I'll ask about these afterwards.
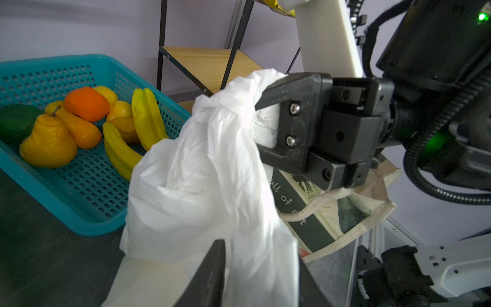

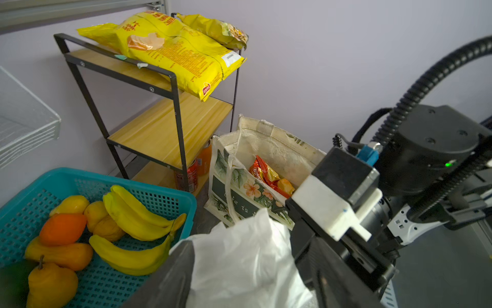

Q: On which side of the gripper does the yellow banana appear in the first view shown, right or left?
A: left
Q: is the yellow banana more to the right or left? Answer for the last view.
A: left
